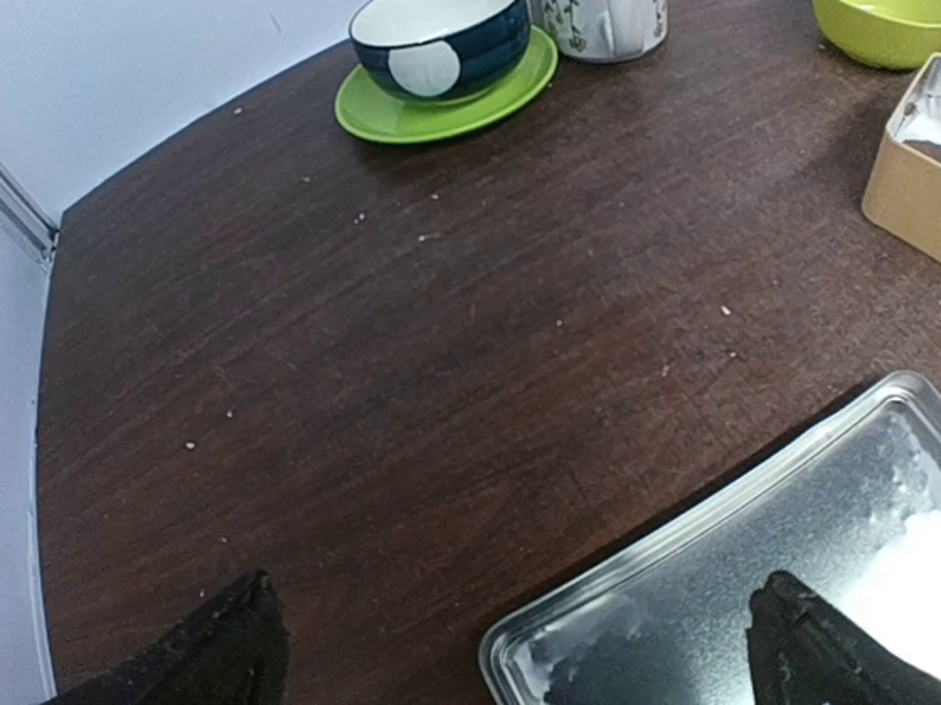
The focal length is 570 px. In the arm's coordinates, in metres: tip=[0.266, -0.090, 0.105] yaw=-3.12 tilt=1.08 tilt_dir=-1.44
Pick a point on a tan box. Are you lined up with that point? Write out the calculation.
Tan box: pixel (918, 199)
Spot straight below the gripper: (571, 642)
Offset right in the image ≈ 0.170 m
Offset up in the image ≈ 0.154 m
Image right, in the arm's axes = (cos(yaw), sin(yaw)) = (cos(-3.12), sin(-3.12)) = (-1.000, -0.022)
Image up, in the arm's axes = (-sin(yaw), cos(yaw)) = (0.022, -1.000)
Move = offset right · image right + offset up · image up = 0.170 · (-1.000, -0.022) + 0.154 · (0.022, -1.000) = (-0.167, -0.158) m
Target = tip + move = (0.266, -0.090) + (-0.167, -0.158) = (0.099, -0.248) m
Distance to move = √((-0.167)² + (-0.158)²) = 0.230 m
Lined up (within 0.02 m)? 0.230 ≥ 0.02, so no
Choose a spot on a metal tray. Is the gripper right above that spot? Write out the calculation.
Metal tray: pixel (884, 507)
Spot straight below the gripper: (571, 642)
Offset right in the image ≈ 0.117 m
Offset up in the image ≈ 0.032 m
Image right, in the arm's axes = (cos(yaw), sin(yaw)) = (cos(-3.12), sin(-3.12)) = (-1.000, -0.022)
Image up, in the arm's axes = (-sin(yaw), cos(yaw)) = (0.022, -1.000)
Move = offset right · image right + offset up · image up = 0.117 · (-1.000, -0.022) + 0.032 · (0.022, -1.000) = (-0.116, -0.035) m
Target = tip + move = (0.266, -0.090) + (-0.116, -0.035) = (0.150, -0.125) m
Distance to move = √((-0.116)² + (-0.035)²) = 0.121 m
Lined up (within 0.02 m)? 0.121 ≥ 0.02, so no
